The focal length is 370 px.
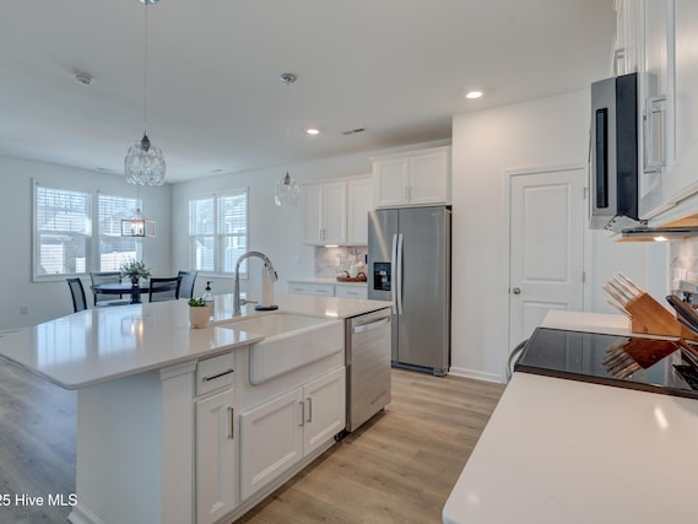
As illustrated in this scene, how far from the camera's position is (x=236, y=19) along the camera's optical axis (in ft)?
7.26

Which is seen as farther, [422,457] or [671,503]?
[422,457]

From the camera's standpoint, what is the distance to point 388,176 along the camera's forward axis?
4.23 meters

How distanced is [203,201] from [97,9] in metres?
5.11

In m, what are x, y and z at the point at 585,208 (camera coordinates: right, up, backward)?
(2.01, 0.46, -3.08)

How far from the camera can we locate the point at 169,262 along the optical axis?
24.9 feet

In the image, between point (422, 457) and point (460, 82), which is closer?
point (422, 457)

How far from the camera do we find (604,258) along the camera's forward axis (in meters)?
3.08

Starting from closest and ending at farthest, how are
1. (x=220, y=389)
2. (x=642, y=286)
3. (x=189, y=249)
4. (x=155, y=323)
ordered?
(x=220, y=389)
(x=155, y=323)
(x=642, y=286)
(x=189, y=249)

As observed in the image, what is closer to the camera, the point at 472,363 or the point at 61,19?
the point at 61,19

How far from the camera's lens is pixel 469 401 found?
316 cm

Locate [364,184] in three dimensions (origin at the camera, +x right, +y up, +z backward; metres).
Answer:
(0.21, 1.01, -4.82)

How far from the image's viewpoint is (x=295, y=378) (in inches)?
81.5

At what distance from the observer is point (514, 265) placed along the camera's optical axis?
11.3 feet

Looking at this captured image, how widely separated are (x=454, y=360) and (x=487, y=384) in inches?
15.9

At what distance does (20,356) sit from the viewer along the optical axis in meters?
1.37

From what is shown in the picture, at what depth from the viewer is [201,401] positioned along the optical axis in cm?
157

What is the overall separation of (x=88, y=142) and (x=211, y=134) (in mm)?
1728

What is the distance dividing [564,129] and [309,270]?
3.73 metres

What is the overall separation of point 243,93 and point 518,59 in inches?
88.5

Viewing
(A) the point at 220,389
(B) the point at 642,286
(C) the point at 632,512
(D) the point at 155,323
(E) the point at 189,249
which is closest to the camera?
(C) the point at 632,512

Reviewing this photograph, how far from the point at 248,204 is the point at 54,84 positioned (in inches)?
133

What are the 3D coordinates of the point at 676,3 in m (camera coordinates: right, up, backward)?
(0.56, 0.44, -0.62)
